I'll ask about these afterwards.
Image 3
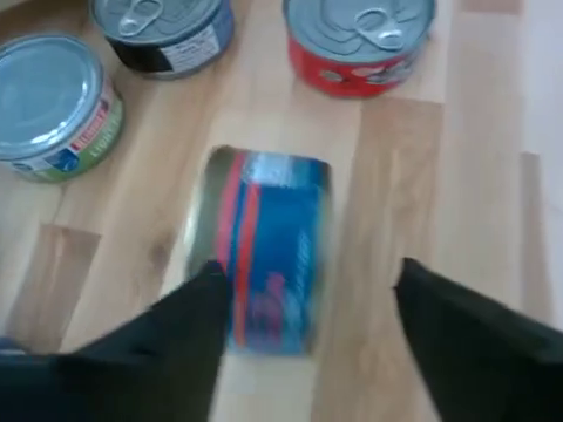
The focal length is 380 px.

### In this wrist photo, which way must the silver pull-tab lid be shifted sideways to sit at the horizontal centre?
right

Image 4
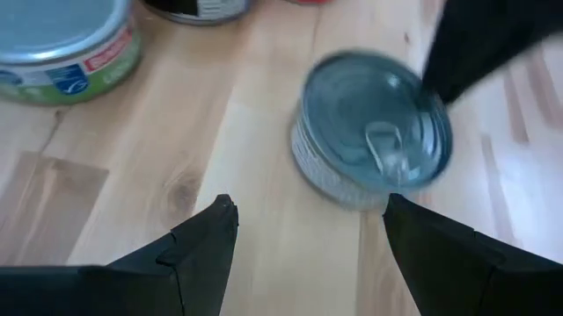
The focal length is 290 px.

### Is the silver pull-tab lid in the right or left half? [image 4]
right

